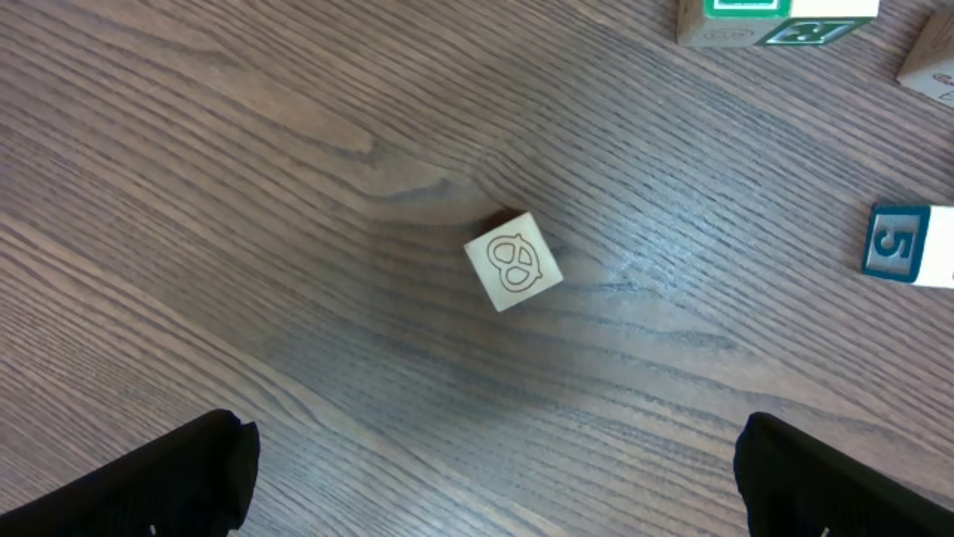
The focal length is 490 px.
Is the pale football-picture cube at (512, 258) to the gripper's left or to its right? Reply in plain English.
Should be right.
How far ahead, along the approach direction, is the pale football-picture cube at (512, 258) from the gripper fingers? Reply in plain English.
Roughly 10.2 centimeters ahead of the tips.
